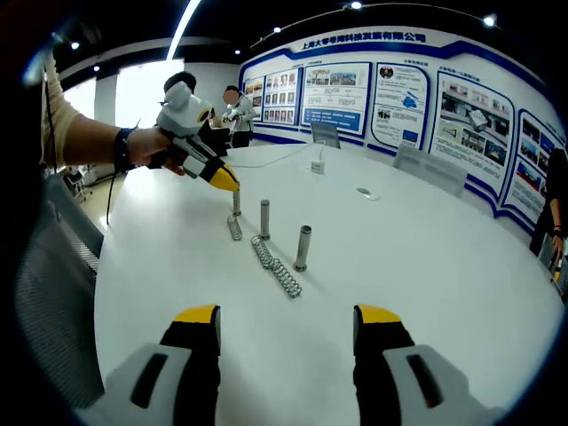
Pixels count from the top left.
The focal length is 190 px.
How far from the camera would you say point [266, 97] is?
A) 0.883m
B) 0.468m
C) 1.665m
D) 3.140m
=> D)
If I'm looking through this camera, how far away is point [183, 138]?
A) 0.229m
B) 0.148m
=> A)
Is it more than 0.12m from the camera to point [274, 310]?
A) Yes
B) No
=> A)
